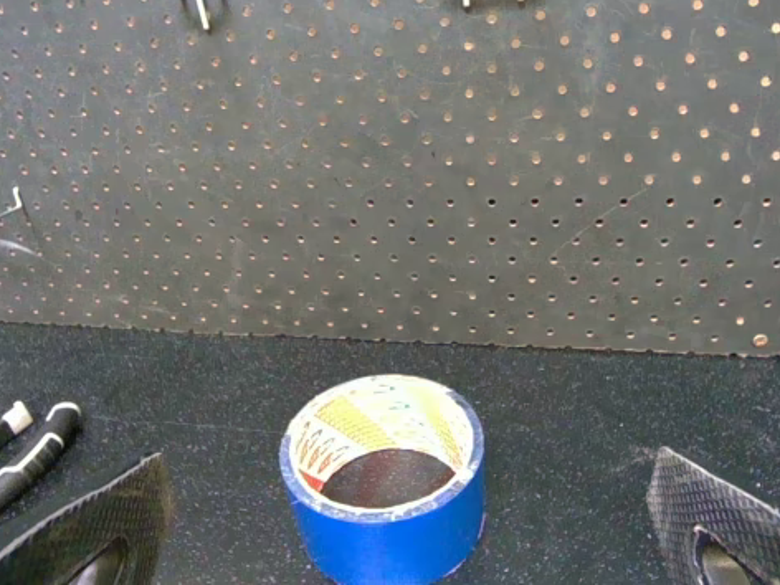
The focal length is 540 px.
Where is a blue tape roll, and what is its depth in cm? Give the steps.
Position in the image: (404, 544)
Edge pixels: (285, 480), (483, 480)
Size in the image = 483 - 285 = 198 px
Real size ≈ 8.4 cm
Depth = focal length · real size / size in the image = 540 · 8.4 / 198 = 22.9 cm
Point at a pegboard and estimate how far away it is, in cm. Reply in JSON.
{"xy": [587, 169], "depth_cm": 31.2}
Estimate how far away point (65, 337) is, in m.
0.43
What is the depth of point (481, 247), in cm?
34.5
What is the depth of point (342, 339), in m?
0.40
